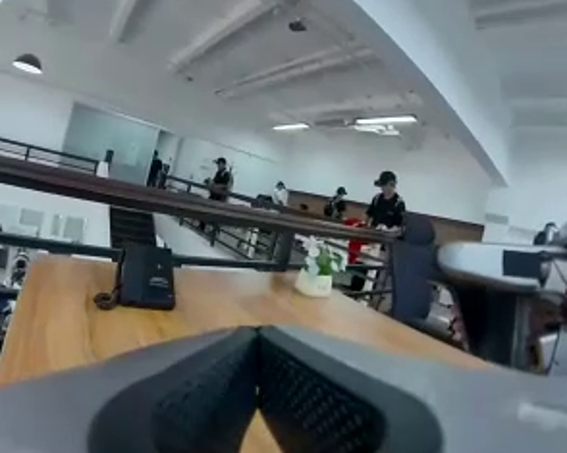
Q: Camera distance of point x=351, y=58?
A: 386.8 cm.
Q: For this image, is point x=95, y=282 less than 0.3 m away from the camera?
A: No.
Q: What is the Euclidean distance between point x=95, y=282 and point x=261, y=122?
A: 624.7 cm.
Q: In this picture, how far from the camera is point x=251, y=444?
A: 38.5 cm.
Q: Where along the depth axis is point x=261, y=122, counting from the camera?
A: 641.8 cm.
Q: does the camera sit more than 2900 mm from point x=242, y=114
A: Yes.
